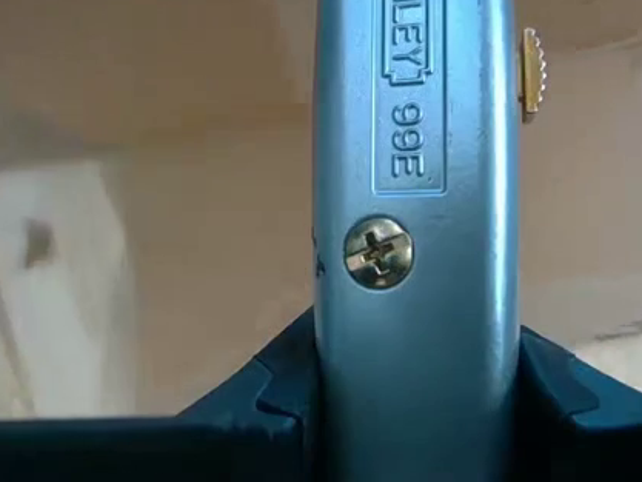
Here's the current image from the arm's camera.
Prompt: Which has the lower depth value, pixel x=624, y=143 or pixel x=397, y=11?
Response: Pixel x=397, y=11

Prompt: Relative to the camera, is pixel x=333, y=162 nearer than pixel x=120, y=165?
Response: Yep

Prompt: In three-dimensional space, how far apart are pixel x=555, y=276 and pixel x=80, y=441? Round it.
Response: 0.25 m

Prompt: Let me know the depth of pixel x=555, y=276. Round it.
Response: 0.25 m

Prompt: please estimate depth for pixel x=122, y=342
Round it.
Response: 0.27 m

Prompt: Can you tell how far pixel x=80, y=441 is from the camera? Round it.
Response: 0.04 m

